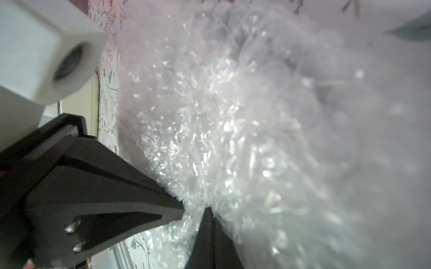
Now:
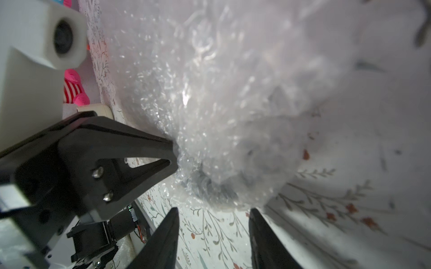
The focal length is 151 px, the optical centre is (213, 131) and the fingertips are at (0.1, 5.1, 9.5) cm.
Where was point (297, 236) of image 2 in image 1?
out of view
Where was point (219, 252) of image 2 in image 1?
out of view
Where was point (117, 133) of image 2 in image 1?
[107, 176]
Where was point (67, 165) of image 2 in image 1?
[33, 222]
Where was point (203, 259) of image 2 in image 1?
out of view
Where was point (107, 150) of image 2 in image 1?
[92, 207]
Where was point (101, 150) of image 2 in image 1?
[84, 207]
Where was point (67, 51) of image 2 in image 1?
[68, 75]
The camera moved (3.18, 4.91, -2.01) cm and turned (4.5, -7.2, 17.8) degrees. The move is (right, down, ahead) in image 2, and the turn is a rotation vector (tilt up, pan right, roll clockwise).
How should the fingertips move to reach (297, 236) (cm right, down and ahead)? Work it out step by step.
Same point in image 1: out of view, so can't triangulate
Depth by eye ≈ 8.7 cm
Right of the camera ≈ 4.8 cm
Down from the camera ≈ 5.6 cm
Offset = (right, down, depth) - fingertips = (4.8, 5.6, 8.7) - (0.1, 5.1, 9.5) = (4.7, 0.5, -0.8) cm
Between the fingers? maybe
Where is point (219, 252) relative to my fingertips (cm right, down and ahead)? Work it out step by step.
Same point in image 1: out of view, so can't triangulate
Depth by eye ≈ 15.4 cm
Right of the camera ≈ 0.6 cm
Down from the camera ≈ 11.5 cm
Offset = (right, down, depth) - fingertips = (0.6, 11.5, 15.4) - (0.1, 5.1, 9.5) = (0.5, 6.4, 5.9) cm
Between the fingers? no
